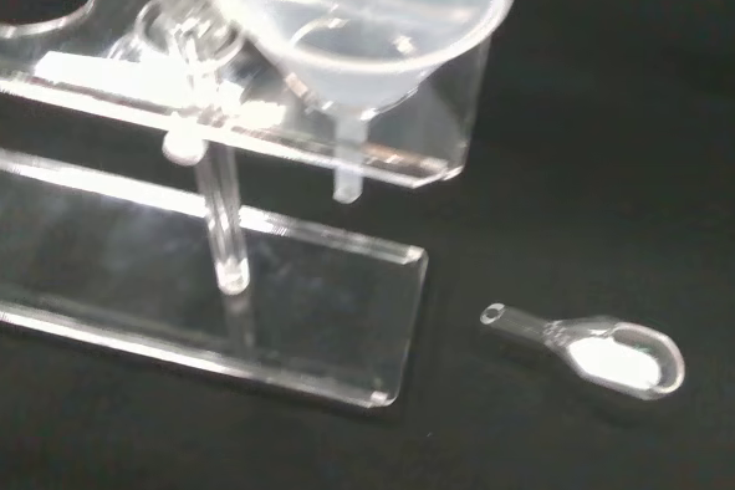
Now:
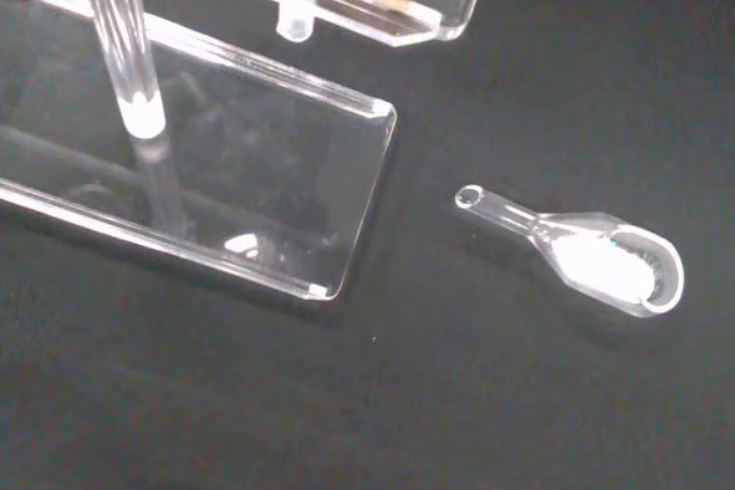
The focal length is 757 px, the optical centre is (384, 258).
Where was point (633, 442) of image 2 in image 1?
out of view
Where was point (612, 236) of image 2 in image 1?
[614, 334]
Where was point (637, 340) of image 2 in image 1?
[652, 420]
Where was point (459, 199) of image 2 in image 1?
[484, 317]
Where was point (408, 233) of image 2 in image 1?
[446, 347]
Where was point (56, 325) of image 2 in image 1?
[173, 443]
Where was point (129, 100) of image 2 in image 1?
[225, 262]
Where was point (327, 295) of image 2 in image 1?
[386, 401]
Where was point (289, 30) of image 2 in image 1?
[341, 196]
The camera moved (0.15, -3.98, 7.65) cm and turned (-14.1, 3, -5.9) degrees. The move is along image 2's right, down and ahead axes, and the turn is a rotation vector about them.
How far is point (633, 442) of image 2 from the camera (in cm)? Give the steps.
In image 1: out of view, so can't triangulate
Depth ~ 32.6 cm
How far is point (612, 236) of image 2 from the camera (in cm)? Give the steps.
In image 1: (614, 334)
Lens distortion: small
Corrected for the turn = (614, 334) rotated by (14.1, -3, 5.9) degrees = (572, 168)
Shift in y = 168 - 236 = -68 px
Pixels from centre = 168 - 258 = -90 px
Depth = (focal length * move down - pixels from centre * move ahead) / shift = (757 * (-3.98) - (-90) * 7.65) / (-68) = (-3012.86 - (-688.5)) / (-68) = -2324.36 / (-68) = 34.2 cm
